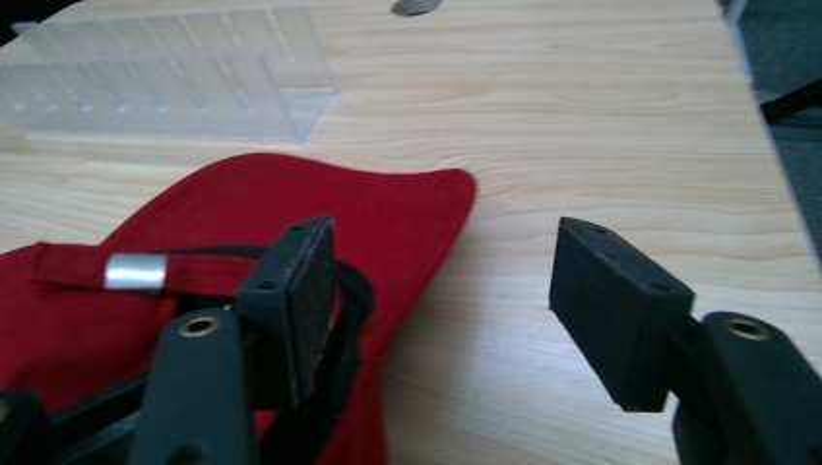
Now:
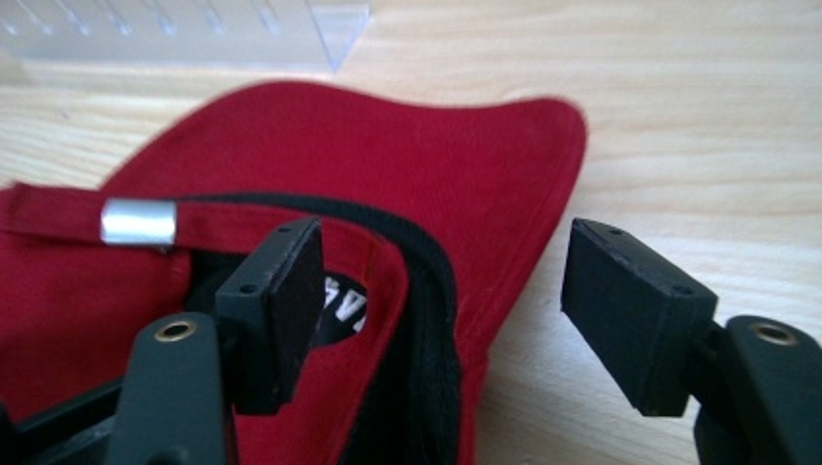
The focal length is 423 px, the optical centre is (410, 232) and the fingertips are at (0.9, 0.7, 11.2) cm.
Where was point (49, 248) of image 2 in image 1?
[63, 293]
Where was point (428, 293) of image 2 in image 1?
[357, 319]
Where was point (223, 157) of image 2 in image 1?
[205, 218]
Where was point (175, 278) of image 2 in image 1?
[162, 316]
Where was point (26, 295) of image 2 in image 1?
[42, 330]
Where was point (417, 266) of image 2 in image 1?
[354, 301]
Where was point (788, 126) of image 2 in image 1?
[646, 187]
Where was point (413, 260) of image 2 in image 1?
[351, 296]
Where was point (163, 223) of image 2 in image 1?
[156, 272]
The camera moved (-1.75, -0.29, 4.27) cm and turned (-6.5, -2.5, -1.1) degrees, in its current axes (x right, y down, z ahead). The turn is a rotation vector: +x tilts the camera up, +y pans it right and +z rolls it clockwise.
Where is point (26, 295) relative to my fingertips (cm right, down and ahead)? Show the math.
Match in image 1: (42, 330)
Lens distortion: small
Without the rotation = (42, 330) rotated by (6.5, 2.5, 1.1) degrees = (78, 271)
Disparity in x = 78 - 26 = 52 px
Pixels from centre = 78 - 410 = -332 px
Depth = (focal length · move right - pixels from centre · move ahead) / disparity = (423 · (-1.75) - (-332) · 4.27) / 52 = (-740.25 - (-1417.64)) / 52 = 677.39 / 52 = 13.0 cm
Right of the camera = (x - centre x) · depth / focal length = (26 - 410) · 13.0 / 423 = -11.8 cm
Down from the camera = (y - centre y) · depth / focal length = (295 - 232) · 13.0 / 423 = 1.9 cm
Offset = (right, down, depth) - fingertips = (-11.8, 1.9, 13.0) - (0.9, 0.7, 11.2) = (-12.7, 1.2, 1.8) cm
Would closing now pinch that exact spot? no
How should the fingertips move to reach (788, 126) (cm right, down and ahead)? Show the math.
Match in image 1: (646, 187)
Lens distortion: small
Without the rotation = (646, 187) rotated by (6.5, 2.5, 1.1) degrees = (677, 141)
Disparity in x = 677 - 788 = -111 px
Pixels from centre = 677 - 410 = 267 px
Depth = (focal length · move right - pixels from centre · move ahead) / disparity = (423 · (-1.75) - 267 · 4.27) / (-111) = (-740.25 - 1140.09) / (-111) = -1880.34 / (-111) = 16.9 cm
Right of the camera ≈ 15.3 cm
Down from the camera ≈ -4.2 cm
Offset = (right, down, depth) - fingertips = (15.3, -4.2, 16.9) - (0.9, 0.7, 11.2) = (14.4, -4.9, 5.7) cm
Would closing now pinch that exact spot? no
